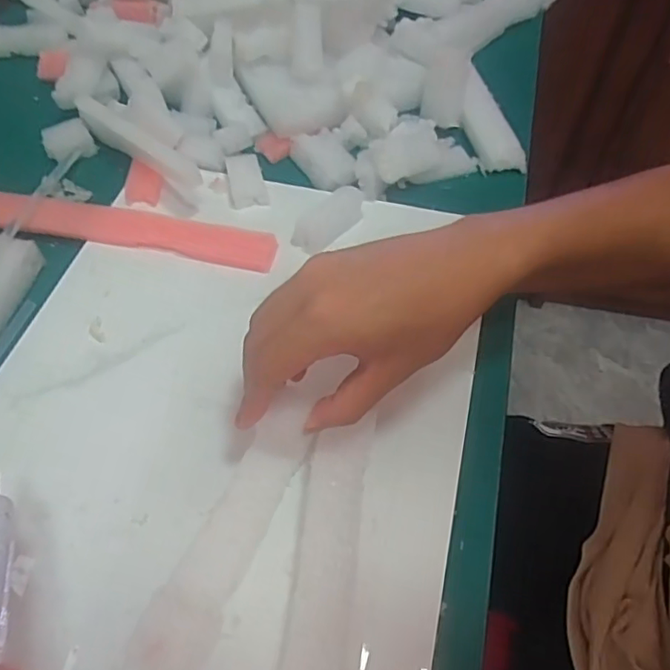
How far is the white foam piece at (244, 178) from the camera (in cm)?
47.4
